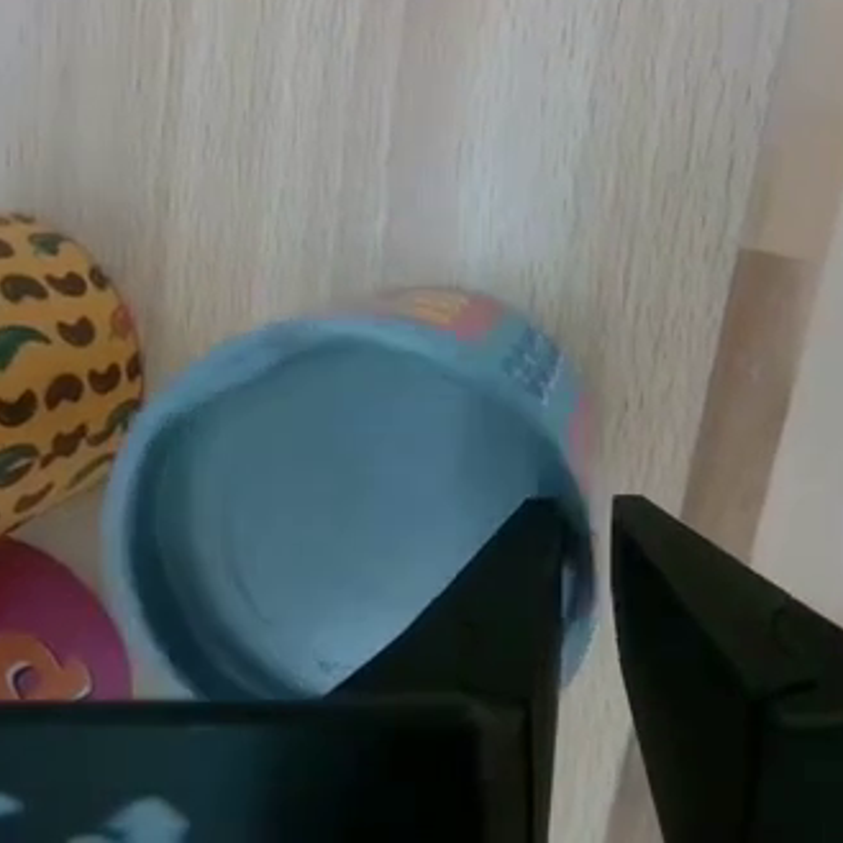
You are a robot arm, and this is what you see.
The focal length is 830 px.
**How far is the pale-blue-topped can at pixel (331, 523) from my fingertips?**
That's about 1.5 in.

